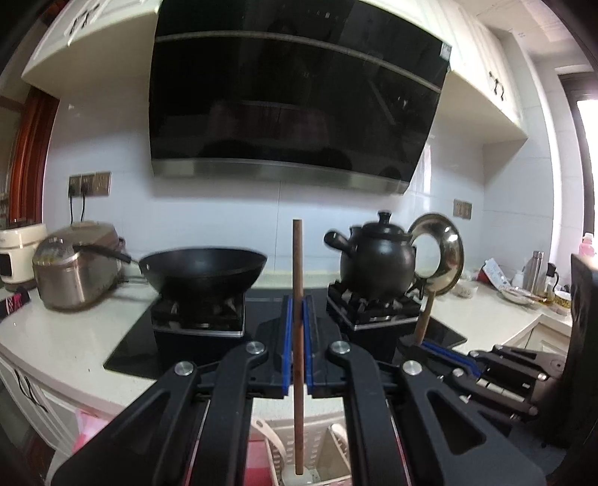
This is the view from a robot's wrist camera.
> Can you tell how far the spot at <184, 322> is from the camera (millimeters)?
439 millimeters.
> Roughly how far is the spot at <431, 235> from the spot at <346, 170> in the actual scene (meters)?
0.385 meters.
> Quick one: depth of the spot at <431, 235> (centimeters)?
73.0 centimeters.
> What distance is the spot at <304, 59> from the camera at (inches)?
18.5 inches.
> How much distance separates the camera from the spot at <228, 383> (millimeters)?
55 millimeters.
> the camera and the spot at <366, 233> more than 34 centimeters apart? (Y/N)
Y.
